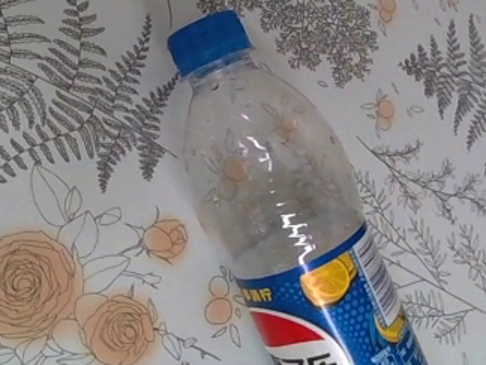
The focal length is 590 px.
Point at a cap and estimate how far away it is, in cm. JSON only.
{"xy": [212, 38], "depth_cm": 21.7}
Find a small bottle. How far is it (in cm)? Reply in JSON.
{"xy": [272, 184], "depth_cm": 21.4}
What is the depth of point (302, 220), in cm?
21.3
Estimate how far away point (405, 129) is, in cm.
31.0
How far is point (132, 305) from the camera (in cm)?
23.2
